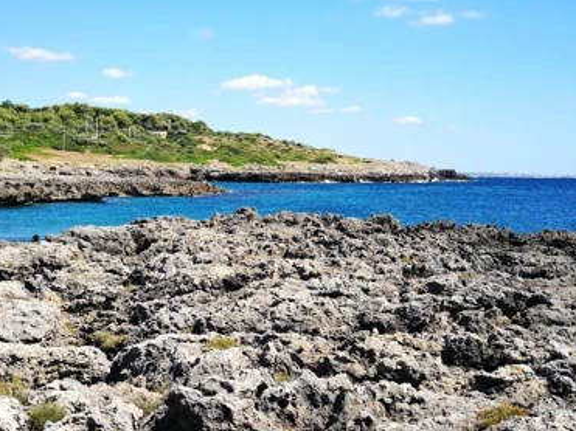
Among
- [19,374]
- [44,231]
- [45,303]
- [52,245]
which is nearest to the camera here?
[19,374]

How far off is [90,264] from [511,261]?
15639 mm

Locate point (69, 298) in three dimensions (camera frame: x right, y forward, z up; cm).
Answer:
(-617, 2039, -234)

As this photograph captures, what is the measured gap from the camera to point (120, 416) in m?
9.98

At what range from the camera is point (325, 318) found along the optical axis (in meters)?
16.7

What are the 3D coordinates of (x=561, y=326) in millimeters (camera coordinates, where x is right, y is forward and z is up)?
(6163, 17665, -2496)

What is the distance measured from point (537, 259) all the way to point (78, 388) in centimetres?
2138

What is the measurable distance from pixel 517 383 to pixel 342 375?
2.92 m

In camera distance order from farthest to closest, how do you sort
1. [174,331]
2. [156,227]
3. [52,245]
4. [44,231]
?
[44,231], [156,227], [52,245], [174,331]

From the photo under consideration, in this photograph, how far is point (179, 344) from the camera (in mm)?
13694

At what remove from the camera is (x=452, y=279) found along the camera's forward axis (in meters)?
20.6

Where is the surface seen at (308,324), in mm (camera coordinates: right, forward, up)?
(399, 16332, -2367)

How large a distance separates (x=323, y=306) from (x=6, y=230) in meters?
33.2

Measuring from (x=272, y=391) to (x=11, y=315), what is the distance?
788 centimetres

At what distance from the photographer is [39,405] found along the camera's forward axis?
34.3 ft

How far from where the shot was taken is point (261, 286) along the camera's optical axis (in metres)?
19.9

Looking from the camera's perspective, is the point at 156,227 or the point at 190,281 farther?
the point at 156,227

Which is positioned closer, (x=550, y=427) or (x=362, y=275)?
(x=550, y=427)

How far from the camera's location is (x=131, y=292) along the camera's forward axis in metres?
21.3

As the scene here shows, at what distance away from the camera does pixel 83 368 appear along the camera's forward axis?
1385 centimetres

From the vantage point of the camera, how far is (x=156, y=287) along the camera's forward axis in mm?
20710

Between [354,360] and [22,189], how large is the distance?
5753 centimetres

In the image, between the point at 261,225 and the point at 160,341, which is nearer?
the point at 160,341
